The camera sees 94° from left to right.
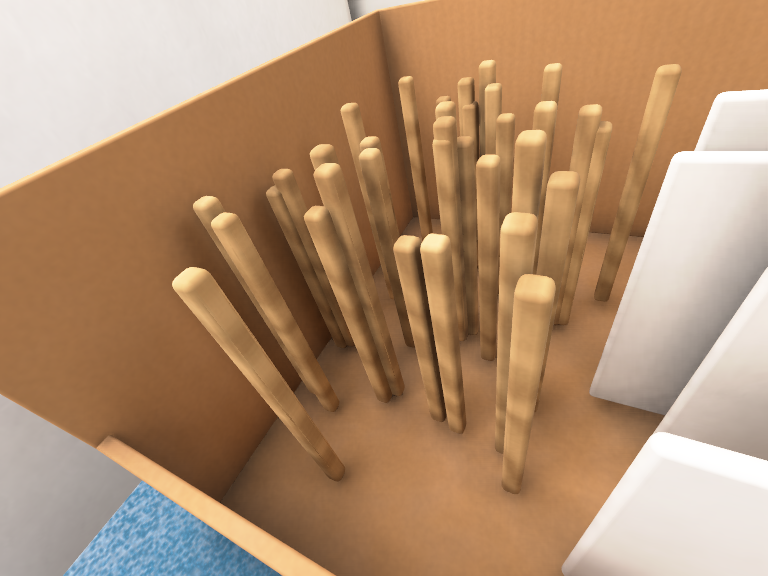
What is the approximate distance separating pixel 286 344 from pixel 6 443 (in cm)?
52.8

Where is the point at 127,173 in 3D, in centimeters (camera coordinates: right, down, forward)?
(-15.2, -6.8, 21.2)

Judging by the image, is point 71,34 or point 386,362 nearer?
point 386,362

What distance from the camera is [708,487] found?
104 mm

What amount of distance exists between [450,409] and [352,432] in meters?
0.109

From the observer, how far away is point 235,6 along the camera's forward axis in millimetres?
694

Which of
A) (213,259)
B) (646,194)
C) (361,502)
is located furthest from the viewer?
(646,194)

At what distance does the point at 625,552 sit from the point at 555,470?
132mm

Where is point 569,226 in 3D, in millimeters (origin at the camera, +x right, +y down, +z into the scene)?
(95, -31, 183)

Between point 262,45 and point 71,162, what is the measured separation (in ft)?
2.417

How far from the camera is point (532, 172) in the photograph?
18.3 cm

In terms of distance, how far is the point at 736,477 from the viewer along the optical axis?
0.096m

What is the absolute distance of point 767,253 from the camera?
18.1cm

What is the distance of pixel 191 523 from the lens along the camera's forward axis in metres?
0.327

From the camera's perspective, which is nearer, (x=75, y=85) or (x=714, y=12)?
(x=714, y=12)

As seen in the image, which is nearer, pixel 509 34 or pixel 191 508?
pixel 191 508

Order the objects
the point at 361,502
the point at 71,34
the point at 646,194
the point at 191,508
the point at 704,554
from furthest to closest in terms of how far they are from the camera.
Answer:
1. the point at 71,34
2. the point at 646,194
3. the point at 361,502
4. the point at 191,508
5. the point at 704,554

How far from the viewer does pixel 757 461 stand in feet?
0.315

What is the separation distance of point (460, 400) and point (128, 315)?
0.236 metres

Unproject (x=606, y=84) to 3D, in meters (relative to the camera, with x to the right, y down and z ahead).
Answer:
(0.229, -0.209, 0.369)

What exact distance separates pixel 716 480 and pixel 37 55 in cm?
74.1

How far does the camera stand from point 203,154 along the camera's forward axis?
0.827 ft

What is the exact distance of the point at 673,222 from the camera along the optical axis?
19.0cm
